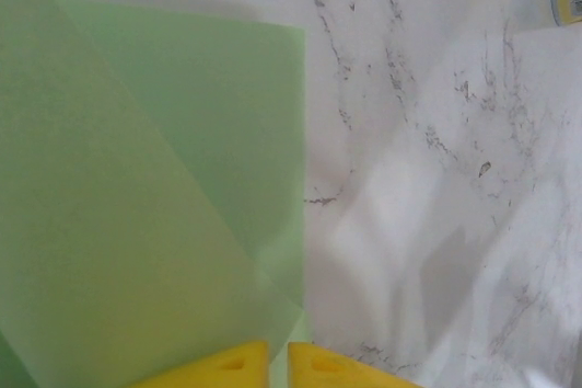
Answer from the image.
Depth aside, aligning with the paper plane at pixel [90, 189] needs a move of 3 cm to the left and 5 cm up.
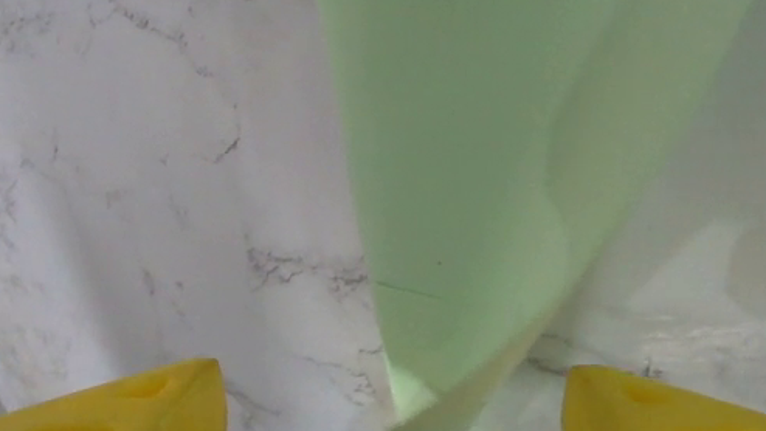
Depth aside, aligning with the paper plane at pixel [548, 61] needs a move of 3 cm to the right and 4 cm up.
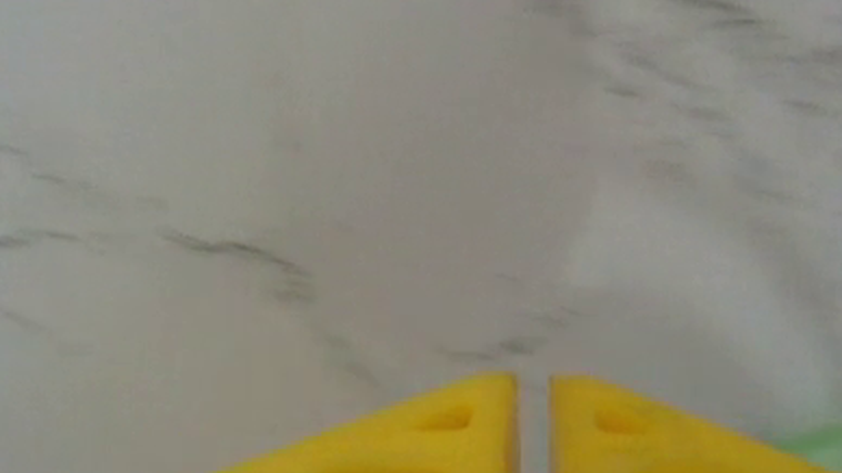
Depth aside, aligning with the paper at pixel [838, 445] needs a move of 7 cm to the right and 7 cm down.
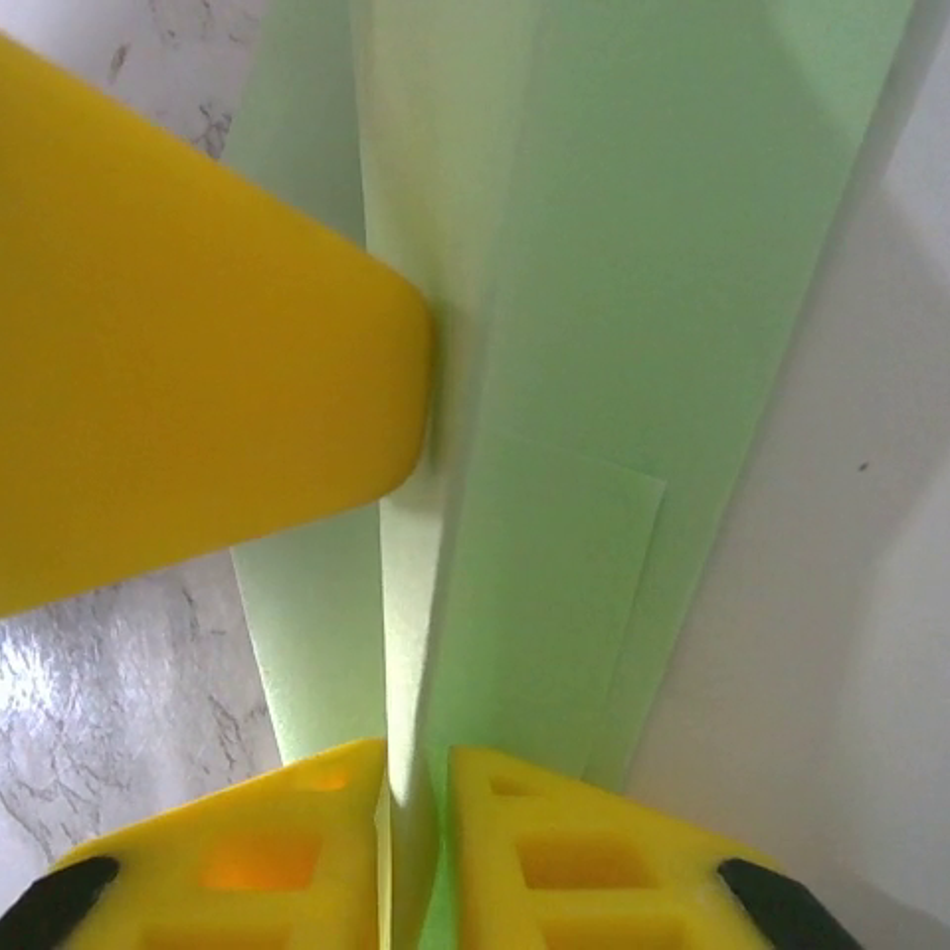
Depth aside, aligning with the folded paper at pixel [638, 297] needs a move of 2 cm to the right and 5 cm up.
